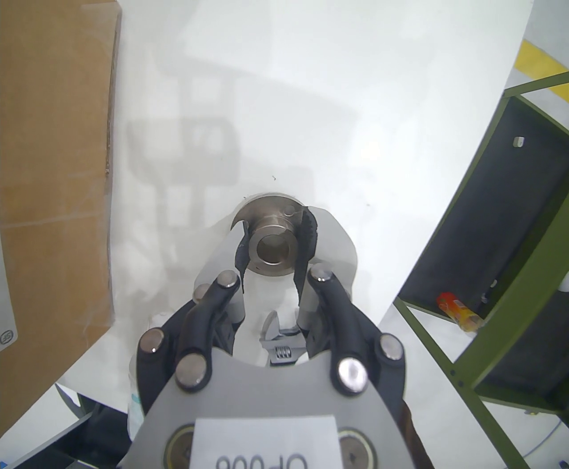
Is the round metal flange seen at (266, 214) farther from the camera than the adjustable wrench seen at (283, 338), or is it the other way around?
the adjustable wrench

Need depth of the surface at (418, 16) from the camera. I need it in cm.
about 10.2 cm

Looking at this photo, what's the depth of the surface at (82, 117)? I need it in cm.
about 11.1 cm

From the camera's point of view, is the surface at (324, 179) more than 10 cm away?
yes

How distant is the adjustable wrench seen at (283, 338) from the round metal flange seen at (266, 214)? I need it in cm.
about 9.6 cm

